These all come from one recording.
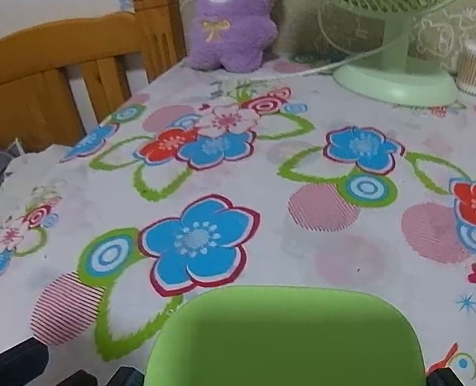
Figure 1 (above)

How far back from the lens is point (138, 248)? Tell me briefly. 25.4cm.
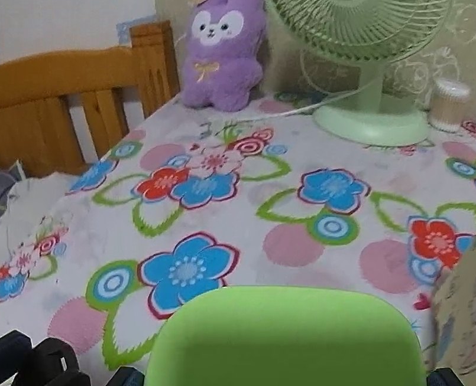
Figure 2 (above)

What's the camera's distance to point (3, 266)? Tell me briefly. 33.2cm.
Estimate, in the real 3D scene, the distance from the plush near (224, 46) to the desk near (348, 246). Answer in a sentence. That's roughly 37.5cm.
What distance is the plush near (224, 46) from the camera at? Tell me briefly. 53.1cm, roughly.
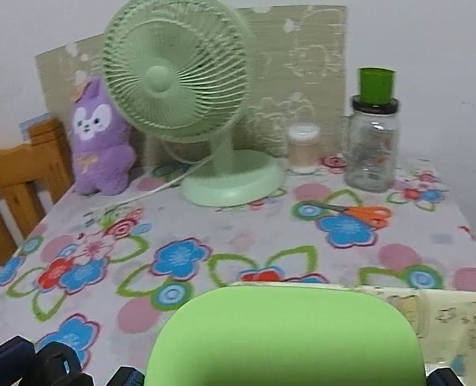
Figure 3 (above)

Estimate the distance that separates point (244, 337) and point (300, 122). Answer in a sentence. My estimate is 58.6cm.
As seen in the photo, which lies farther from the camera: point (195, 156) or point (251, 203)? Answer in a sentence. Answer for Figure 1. That's point (195, 156).
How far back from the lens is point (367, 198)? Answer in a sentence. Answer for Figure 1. Point (367, 198) sits about 26.9cm away.
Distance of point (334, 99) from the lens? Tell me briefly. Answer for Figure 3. Close to 62.6cm.
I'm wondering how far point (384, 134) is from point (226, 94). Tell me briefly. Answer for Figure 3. approx 23.3cm
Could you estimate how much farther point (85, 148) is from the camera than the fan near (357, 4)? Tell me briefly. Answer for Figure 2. 51.6cm more distance.
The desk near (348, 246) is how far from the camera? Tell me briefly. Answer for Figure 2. Around 30.6cm.
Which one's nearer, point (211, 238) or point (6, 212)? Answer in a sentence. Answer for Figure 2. Point (211, 238) is closer.
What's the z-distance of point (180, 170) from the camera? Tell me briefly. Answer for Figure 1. About 32.7cm from the camera.
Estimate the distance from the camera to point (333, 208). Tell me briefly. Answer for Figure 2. Around 35.3cm.
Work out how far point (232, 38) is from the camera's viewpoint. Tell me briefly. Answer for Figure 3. Maybe 39.7cm.
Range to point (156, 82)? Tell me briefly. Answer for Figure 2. Somewhere near 66.1cm.
